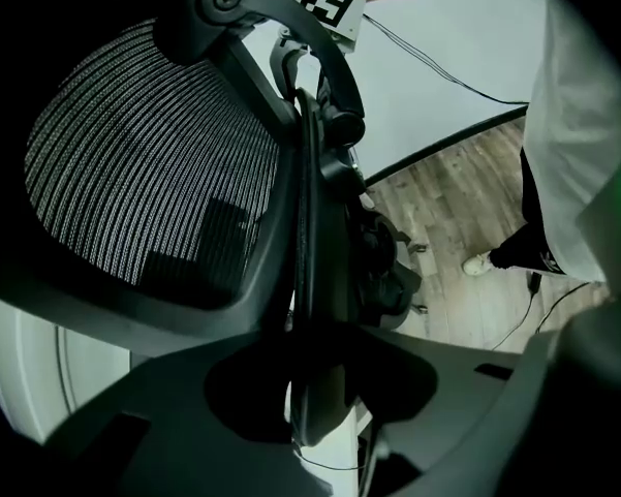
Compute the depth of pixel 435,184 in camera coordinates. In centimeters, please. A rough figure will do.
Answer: Looks like 78 cm.
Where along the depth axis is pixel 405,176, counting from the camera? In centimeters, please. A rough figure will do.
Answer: Roughly 94 cm.
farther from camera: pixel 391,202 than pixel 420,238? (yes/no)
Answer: Yes
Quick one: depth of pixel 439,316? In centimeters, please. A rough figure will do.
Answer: Approximately 65 cm.
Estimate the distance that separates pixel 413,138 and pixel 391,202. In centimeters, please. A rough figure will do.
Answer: It comes to 46 cm.
